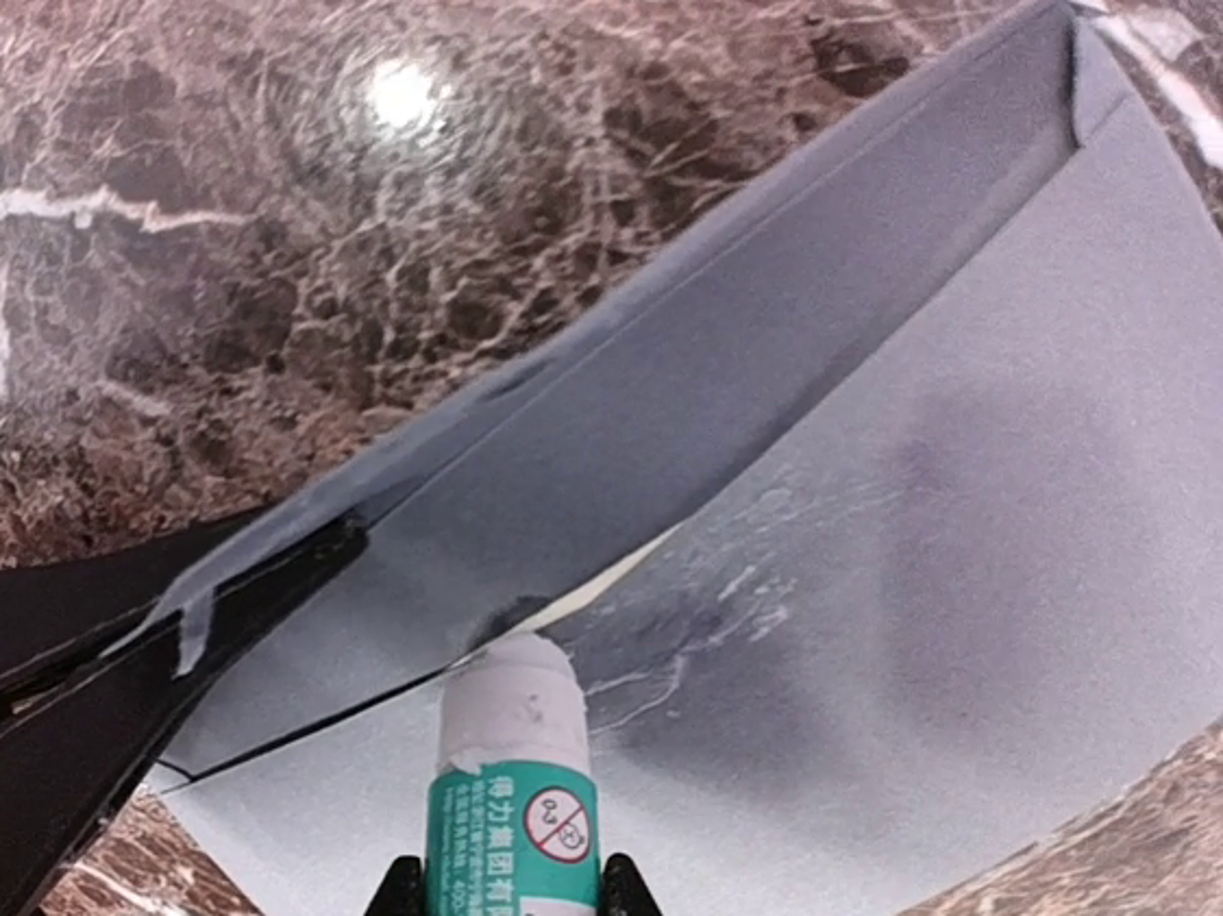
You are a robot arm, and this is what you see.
Prompt: Rotate this picture by 180°. Which side is the white cap at (512, 703) on relative to the envelope, right or left?
A. left
B. right
Response: B

Prompt: Would it be wrong to say the envelope is in the left half of the picture?
A. no
B. yes
Response: B

